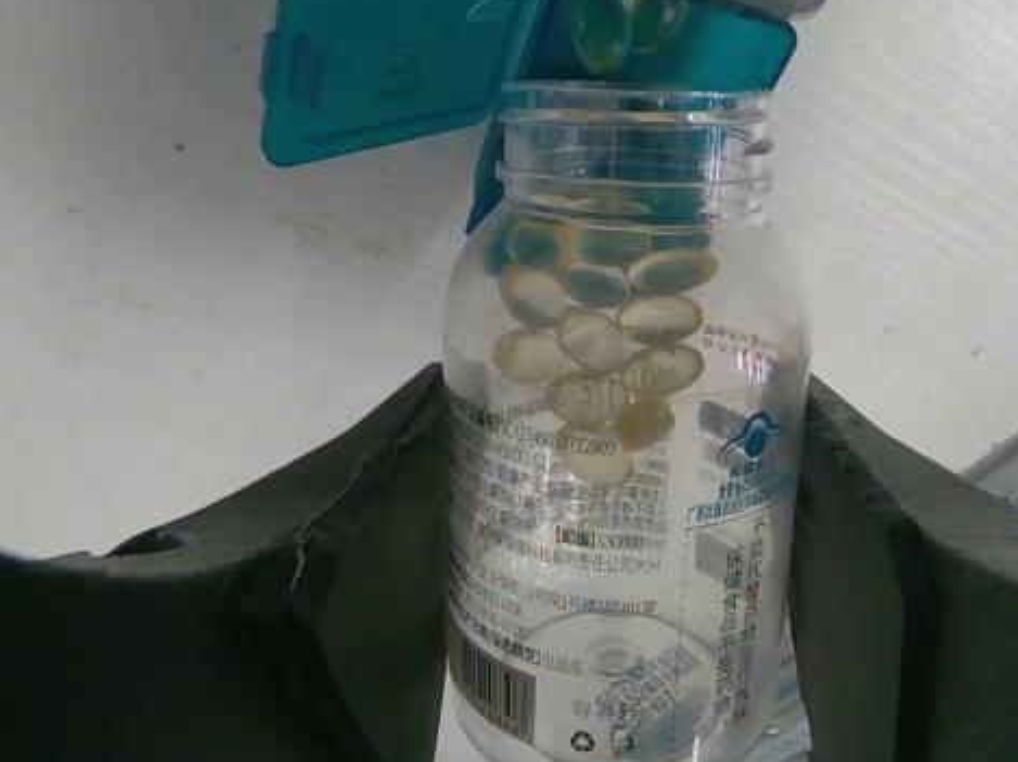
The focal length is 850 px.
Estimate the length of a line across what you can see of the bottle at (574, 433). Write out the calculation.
Physical size ≈ 4.6 cm
Edges: (450, 431), (799, 438)
Size in pixels = √((799 − 450)² + (438 − 431)²) = 349 px
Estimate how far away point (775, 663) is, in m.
0.121
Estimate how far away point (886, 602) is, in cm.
7.9
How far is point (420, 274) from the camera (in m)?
0.180
